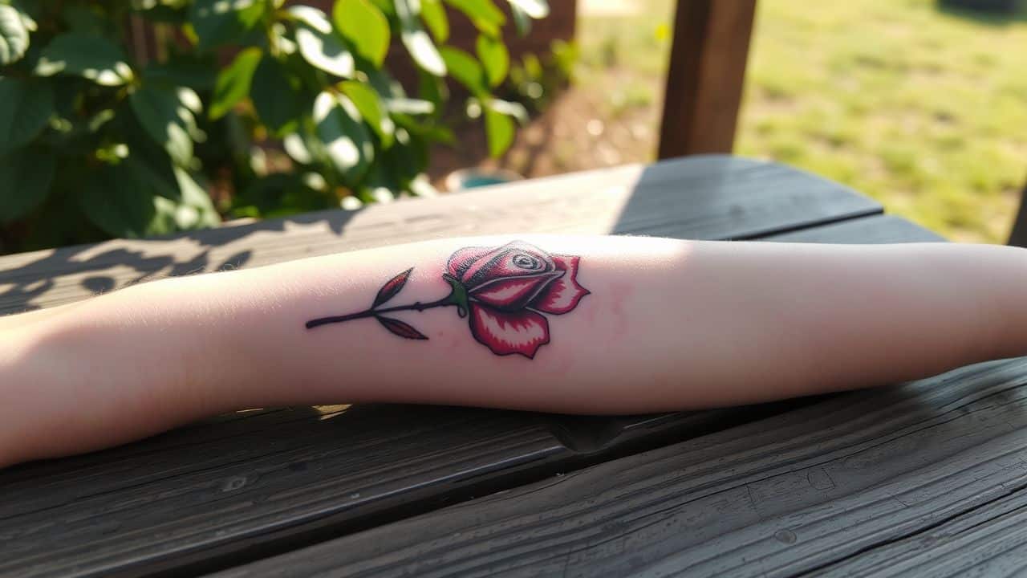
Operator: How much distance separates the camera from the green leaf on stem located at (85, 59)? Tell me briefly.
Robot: The green leaf on stem located at (85, 59) sits about 974 mm away.
